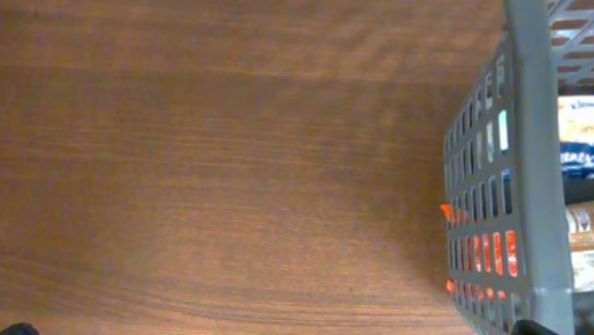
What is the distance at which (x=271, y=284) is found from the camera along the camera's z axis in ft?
1.491

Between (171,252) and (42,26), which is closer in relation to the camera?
(171,252)

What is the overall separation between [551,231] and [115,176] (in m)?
0.431

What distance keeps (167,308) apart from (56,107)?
26.3 centimetres

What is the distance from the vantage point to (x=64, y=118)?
1.644 ft

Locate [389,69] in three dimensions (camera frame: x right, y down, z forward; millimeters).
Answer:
(103, -108, 498)

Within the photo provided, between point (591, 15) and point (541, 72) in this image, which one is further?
point (591, 15)

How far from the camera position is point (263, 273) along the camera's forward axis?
17.99 inches

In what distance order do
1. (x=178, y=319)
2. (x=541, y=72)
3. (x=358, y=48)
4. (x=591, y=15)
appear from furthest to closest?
(x=358, y=48), (x=178, y=319), (x=591, y=15), (x=541, y=72)

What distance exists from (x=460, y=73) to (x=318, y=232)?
0.235 metres

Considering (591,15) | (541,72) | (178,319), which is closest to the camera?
(541,72)

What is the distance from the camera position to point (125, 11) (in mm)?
526

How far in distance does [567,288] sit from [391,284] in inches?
11.18

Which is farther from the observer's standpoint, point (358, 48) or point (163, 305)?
point (358, 48)

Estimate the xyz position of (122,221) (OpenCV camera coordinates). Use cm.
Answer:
(-19.0, 5.9, 47.4)

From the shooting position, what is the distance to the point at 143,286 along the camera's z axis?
1.505 ft

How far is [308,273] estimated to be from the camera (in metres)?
0.455

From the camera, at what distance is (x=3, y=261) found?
47.0 centimetres

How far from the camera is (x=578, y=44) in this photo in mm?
338

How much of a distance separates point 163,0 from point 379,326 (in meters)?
0.440

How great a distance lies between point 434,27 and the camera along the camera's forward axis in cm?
50.6

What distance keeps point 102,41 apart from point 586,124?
50.9cm

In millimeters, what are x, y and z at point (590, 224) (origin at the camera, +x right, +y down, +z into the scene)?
(261, 51, 390)
